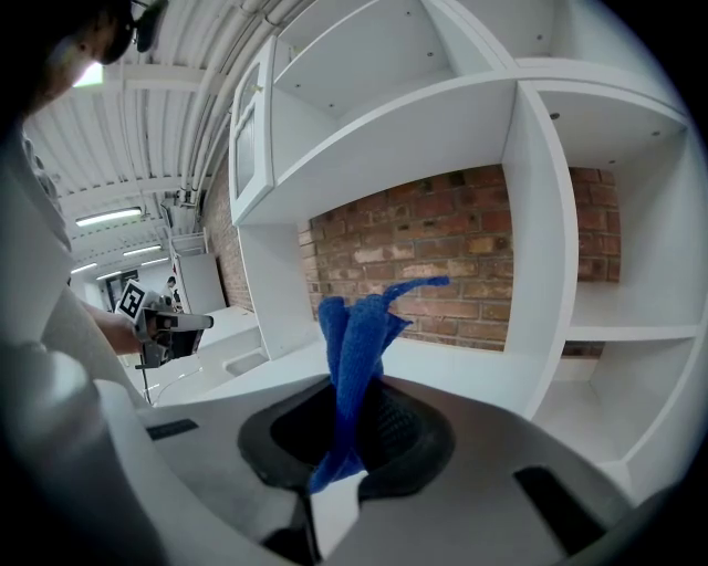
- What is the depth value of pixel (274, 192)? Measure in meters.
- About 0.315 m.
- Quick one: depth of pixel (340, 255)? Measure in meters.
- Around 0.635 m.
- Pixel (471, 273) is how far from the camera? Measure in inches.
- Approximately 14.9 in.
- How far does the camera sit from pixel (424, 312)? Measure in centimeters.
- Somewhere near 48.4 cm.
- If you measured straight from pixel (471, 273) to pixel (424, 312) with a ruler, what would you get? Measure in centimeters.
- They're about 17.8 cm apart.
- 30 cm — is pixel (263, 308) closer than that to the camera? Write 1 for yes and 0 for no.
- 0
